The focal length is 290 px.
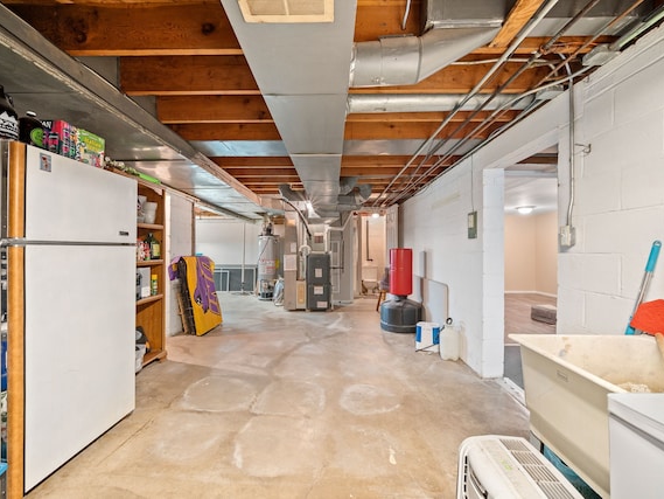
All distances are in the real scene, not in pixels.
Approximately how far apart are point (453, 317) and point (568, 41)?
274 cm

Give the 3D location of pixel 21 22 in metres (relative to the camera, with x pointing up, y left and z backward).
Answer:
(0.97, 1.33, -1.24)

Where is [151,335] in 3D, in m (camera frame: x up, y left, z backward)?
(-0.96, 2.01, -3.22)

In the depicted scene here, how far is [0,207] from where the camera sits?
1340 mm

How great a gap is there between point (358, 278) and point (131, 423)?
6147 millimetres

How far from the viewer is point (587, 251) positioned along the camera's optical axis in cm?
161

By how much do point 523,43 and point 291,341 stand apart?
12.0 feet

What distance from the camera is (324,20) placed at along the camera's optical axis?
101 centimetres

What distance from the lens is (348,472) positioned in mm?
1566

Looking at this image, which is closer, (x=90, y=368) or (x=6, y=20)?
(x=6, y=20)

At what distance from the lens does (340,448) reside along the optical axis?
1.76 m

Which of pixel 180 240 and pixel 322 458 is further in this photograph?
pixel 180 240

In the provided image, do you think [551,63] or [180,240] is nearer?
[551,63]

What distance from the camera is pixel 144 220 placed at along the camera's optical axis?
2812 mm

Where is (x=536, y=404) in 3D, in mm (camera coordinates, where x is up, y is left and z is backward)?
(-636, -837, -1194)

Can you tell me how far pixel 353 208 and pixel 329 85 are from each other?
3806 millimetres

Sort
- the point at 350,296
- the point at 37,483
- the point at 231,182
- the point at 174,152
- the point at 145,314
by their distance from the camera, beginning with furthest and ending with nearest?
the point at 350,296 > the point at 231,182 > the point at 145,314 > the point at 174,152 > the point at 37,483

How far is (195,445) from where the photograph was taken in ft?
5.87

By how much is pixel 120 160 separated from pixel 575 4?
348cm

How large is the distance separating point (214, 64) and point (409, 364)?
3096 mm

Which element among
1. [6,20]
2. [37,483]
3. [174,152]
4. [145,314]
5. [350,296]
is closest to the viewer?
[6,20]

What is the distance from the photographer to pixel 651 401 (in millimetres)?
677

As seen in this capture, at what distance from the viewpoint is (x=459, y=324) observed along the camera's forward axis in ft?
10.8
